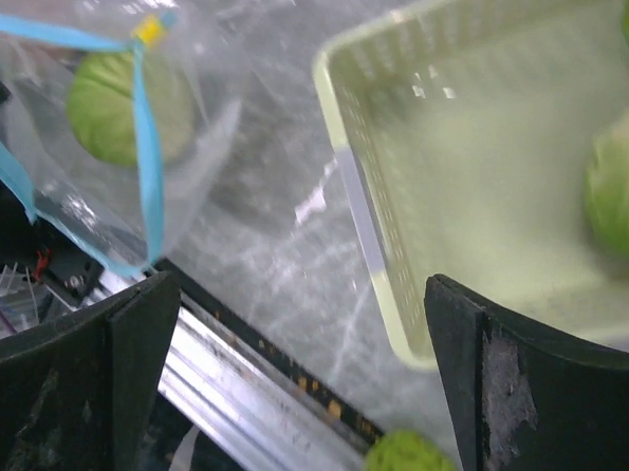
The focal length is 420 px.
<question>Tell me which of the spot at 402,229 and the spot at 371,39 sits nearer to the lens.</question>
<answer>The spot at 371,39.</answer>
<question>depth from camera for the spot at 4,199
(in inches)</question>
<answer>~17.1 inches.</answer>
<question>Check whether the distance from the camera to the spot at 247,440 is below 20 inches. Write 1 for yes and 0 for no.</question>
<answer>1</answer>
